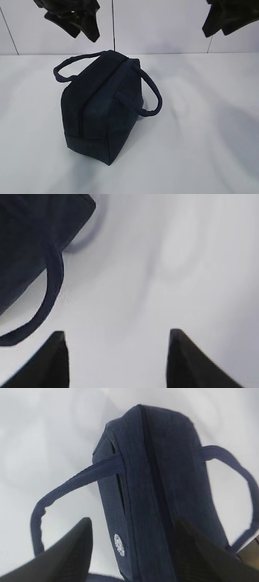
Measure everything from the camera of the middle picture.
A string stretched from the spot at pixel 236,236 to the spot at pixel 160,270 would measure 10 centimetres.
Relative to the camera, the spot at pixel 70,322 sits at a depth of 43 centimetres.
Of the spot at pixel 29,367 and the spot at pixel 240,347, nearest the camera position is the spot at pixel 29,367.
